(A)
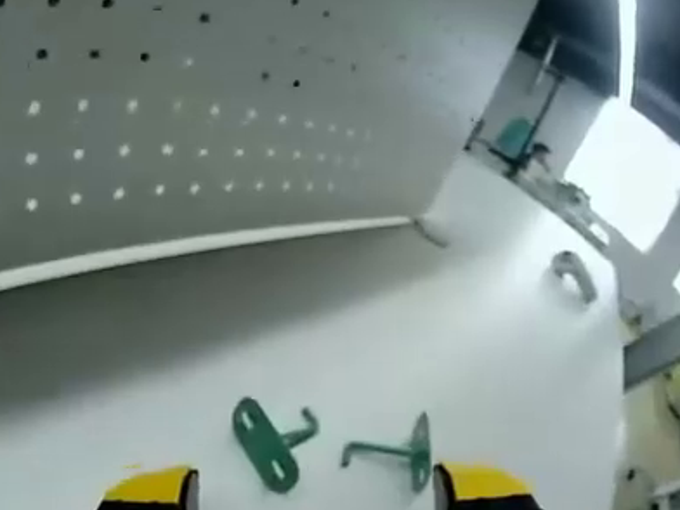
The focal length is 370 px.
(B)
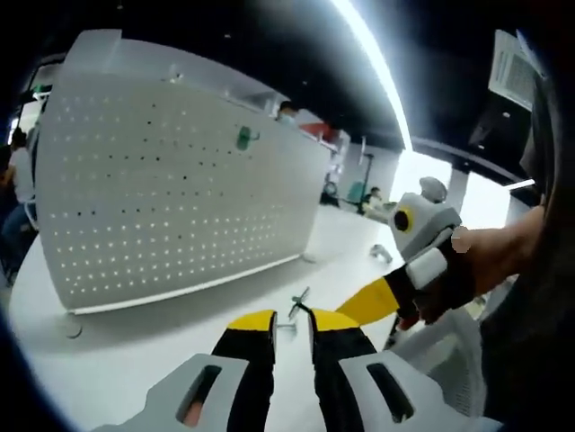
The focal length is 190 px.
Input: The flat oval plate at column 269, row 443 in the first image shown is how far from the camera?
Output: approx. 13.7 centimetres
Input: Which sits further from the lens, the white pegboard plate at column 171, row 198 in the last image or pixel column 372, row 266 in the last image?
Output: pixel column 372, row 266 in the last image
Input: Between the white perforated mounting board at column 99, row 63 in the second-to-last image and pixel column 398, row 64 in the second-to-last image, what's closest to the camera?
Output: the white perforated mounting board at column 99, row 63 in the second-to-last image
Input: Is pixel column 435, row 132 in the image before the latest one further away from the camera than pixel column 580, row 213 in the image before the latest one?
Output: no
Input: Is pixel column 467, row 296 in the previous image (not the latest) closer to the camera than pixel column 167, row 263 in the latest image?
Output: no
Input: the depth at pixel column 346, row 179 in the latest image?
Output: approx. 493.8 centimetres
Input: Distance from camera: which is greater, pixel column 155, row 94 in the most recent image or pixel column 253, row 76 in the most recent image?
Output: pixel column 253, row 76 in the most recent image
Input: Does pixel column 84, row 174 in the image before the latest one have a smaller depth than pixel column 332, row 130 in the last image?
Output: yes
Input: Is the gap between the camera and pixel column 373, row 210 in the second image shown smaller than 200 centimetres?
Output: no
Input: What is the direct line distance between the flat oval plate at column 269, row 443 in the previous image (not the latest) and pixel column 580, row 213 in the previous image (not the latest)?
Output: approx. 382.5 centimetres
